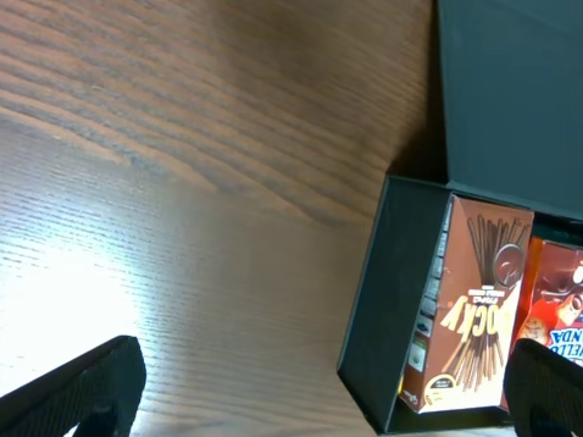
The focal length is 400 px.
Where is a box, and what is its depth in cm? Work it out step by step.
Location: (457, 355)
Endpoints: (448, 410), (486, 203)
Apparent span = √((486 − 448)² + (410 − 203)²) = 210 px
Physical span ≈ 14.8 cm
Distance from the camera = focal length × physical span / apparent span = 400 × 14.8 / 210 = 28.2 cm
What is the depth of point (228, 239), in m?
0.295
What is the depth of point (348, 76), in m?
0.301
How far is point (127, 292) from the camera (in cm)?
27.8
